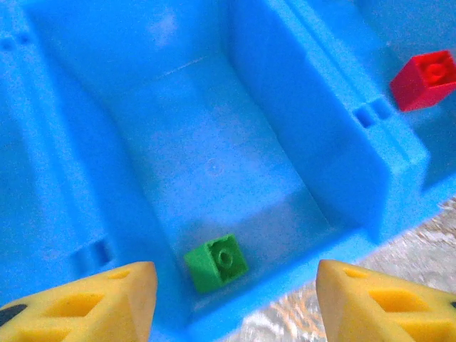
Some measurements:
Suppose the image is rotated so its left edge becomes the top edge. Would the red brick seen at (424,80) be below or above the small green brick seen at (215,263)?
a) below
b) above
a
A crop window starts centred on the image; to bring it closer to the red brick seen at (424,80), should it slide left or right?
a) left
b) right
b
